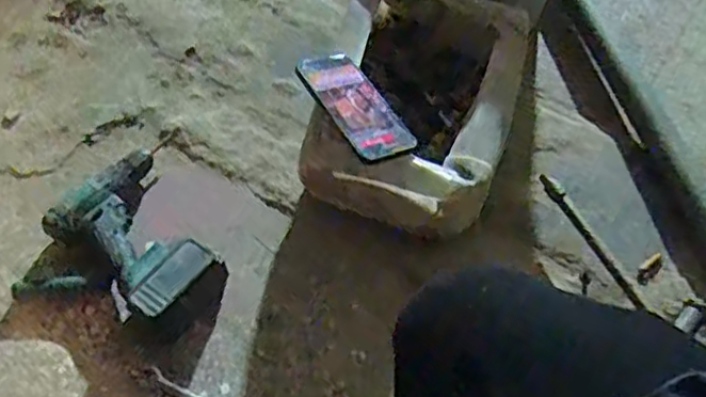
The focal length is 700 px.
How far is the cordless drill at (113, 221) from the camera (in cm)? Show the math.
Endpoints: (84, 182), (177, 299)
Real span: about 18.9 cm
Apparent span = sqrt((177 - 84)^2 + (299 - 182)^2) = 149 px
Depth = focal length * real span / apparent span = 700 * 18.9 / 149 = 88.8 cm
